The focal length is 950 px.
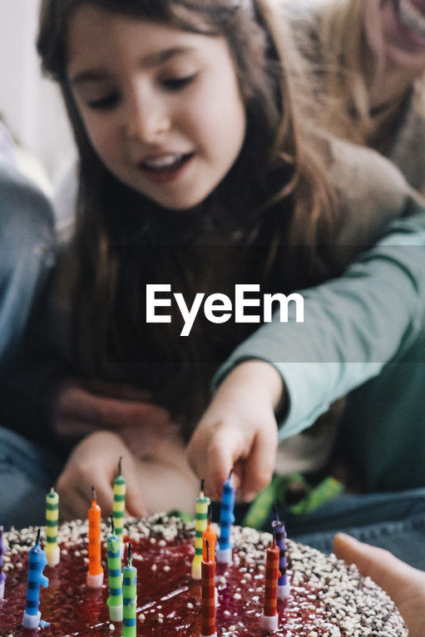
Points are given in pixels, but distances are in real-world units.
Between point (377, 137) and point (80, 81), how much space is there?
1.20ft

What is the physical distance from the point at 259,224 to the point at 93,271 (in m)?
0.21

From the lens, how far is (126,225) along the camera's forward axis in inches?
46.2

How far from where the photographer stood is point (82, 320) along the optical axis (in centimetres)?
119

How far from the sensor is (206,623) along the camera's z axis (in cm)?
71

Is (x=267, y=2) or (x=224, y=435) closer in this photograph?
(x=224, y=435)

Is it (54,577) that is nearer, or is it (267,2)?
(54,577)

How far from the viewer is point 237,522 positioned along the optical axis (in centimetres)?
113

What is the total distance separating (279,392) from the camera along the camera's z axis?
3.28 feet

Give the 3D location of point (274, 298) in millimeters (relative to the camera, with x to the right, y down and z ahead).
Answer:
(74, -24, 1152)

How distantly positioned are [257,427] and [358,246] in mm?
337

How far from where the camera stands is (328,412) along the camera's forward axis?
46.0 inches

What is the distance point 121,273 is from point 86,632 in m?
0.53

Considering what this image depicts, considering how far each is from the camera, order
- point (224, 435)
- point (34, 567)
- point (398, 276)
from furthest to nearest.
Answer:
point (398, 276) > point (224, 435) > point (34, 567)

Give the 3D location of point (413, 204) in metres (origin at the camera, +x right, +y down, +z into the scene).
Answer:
(0.25, -0.14, 1.17)

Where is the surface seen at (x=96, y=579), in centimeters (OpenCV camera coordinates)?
(-10, 22, 82)

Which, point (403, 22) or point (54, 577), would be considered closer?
point (54, 577)

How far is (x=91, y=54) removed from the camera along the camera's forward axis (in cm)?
110

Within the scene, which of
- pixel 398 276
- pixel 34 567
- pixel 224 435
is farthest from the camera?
pixel 398 276

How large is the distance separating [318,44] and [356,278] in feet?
0.94

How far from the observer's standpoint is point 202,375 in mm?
1173

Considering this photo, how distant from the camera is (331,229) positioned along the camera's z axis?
3.83 ft

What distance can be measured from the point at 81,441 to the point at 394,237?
1.52 ft
